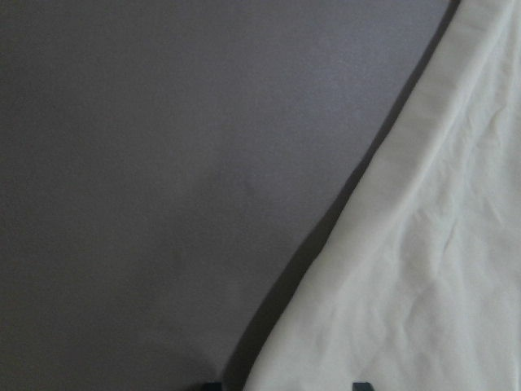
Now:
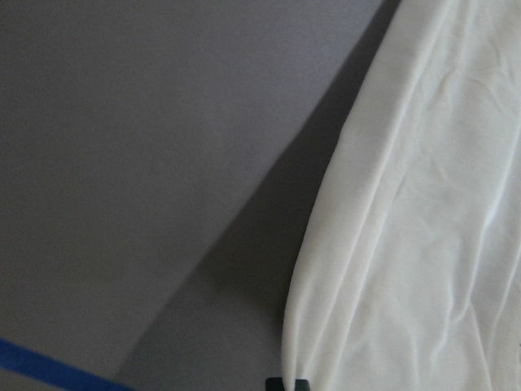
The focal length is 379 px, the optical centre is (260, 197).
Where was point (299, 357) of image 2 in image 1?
out of view
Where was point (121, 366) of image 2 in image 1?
out of view
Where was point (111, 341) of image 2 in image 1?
out of view
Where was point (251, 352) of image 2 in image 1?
out of view
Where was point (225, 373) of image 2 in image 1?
out of view
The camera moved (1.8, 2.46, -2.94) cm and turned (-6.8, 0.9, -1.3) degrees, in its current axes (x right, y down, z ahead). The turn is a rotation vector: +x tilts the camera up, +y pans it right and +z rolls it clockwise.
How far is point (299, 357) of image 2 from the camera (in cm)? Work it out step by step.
Match in image 1: out of view, so can't triangulate
Estimated depth ≈ 18.2 cm
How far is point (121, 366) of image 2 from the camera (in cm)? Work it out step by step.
Match in image 1: out of view, so can't triangulate
Estimated depth ≈ 18.3 cm
